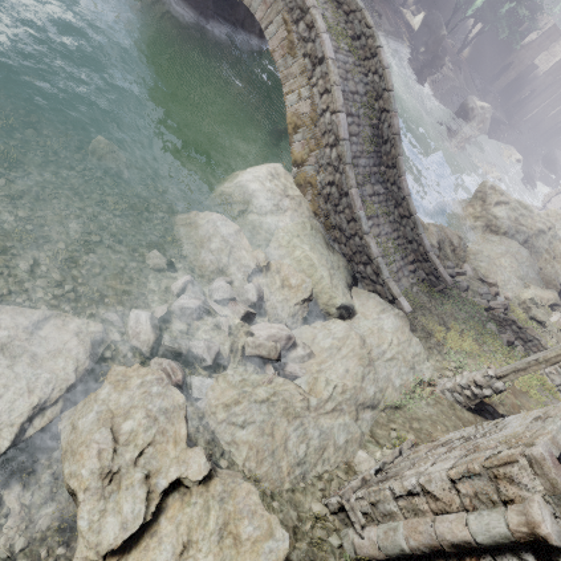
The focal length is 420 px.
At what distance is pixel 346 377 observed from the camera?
9.82m

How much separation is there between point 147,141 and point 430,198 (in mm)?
21793

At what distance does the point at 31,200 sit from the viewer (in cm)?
894

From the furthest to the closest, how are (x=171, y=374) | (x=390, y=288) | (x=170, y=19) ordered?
(x=170, y=19) > (x=390, y=288) > (x=171, y=374)

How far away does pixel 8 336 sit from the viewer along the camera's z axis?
6229 mm

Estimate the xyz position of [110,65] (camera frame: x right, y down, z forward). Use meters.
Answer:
(-5.57, -6.86, 14.19)

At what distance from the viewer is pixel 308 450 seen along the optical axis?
790 cm

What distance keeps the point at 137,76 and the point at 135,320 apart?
34.1ft

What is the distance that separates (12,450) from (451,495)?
6113 millimetres

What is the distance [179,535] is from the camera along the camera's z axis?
4.14 metres

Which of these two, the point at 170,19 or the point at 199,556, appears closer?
the point at 199,556

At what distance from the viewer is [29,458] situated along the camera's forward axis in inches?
212

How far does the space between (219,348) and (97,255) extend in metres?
3.40

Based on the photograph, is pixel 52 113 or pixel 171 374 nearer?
pixel 171 374

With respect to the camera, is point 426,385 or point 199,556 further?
point 426,385

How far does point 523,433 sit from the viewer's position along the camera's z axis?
5963 millimetres

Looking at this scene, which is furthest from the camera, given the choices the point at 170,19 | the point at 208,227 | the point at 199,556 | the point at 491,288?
the point at 491,288

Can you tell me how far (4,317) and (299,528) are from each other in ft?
19.6

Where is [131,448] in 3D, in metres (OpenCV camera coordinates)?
(-1.79, 2.03, 4.73)

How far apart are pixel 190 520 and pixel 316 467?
4.01m

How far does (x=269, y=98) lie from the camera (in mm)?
20685

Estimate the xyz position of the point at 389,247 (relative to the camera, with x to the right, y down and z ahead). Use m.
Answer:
(3.70, -1.05, 15.55)

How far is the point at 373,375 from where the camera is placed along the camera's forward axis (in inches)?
409
